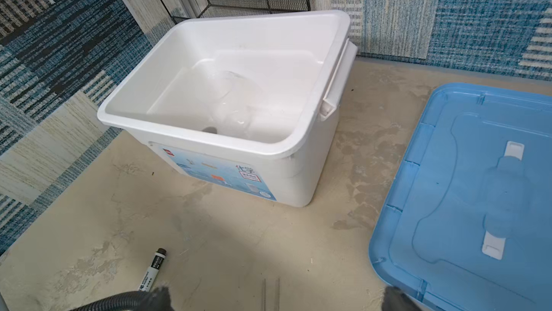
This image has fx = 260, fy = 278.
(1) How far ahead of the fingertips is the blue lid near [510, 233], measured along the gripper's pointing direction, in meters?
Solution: 0.167 meters.
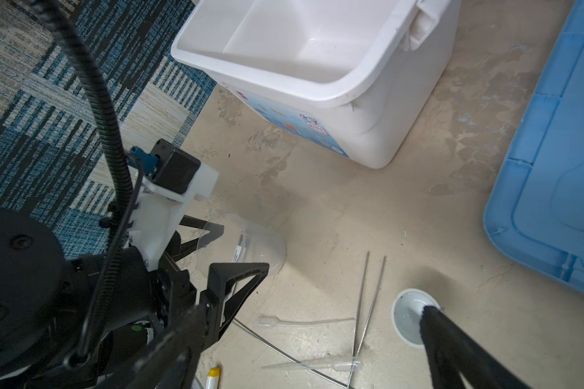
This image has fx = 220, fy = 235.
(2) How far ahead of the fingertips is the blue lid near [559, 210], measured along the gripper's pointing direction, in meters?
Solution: 0.112 meters.
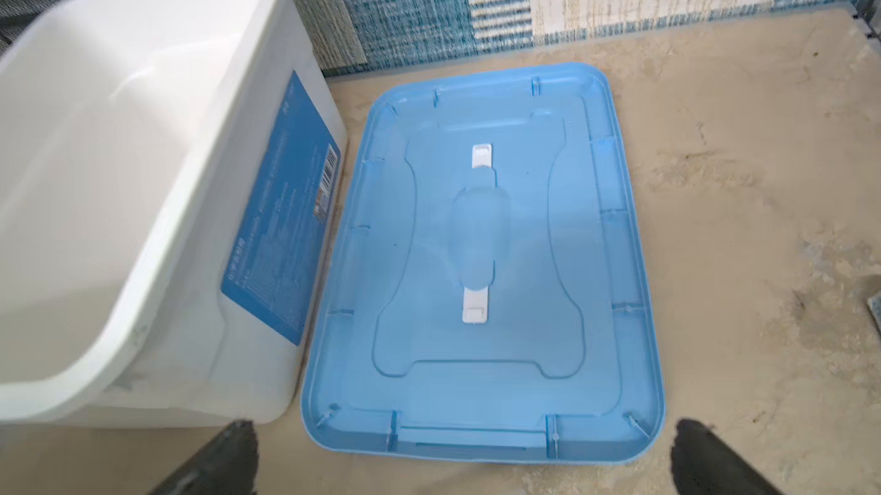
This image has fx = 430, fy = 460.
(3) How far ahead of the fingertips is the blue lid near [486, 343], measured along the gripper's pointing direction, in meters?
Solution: 0.173 meters.
